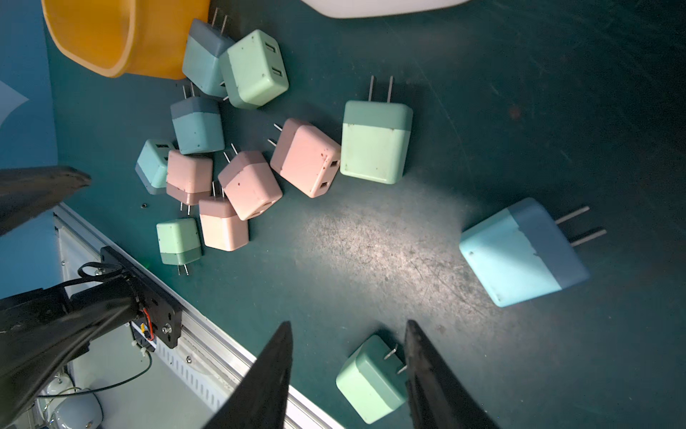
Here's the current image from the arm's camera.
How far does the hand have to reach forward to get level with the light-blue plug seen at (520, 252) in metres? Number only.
0.041
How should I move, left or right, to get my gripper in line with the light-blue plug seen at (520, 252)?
right
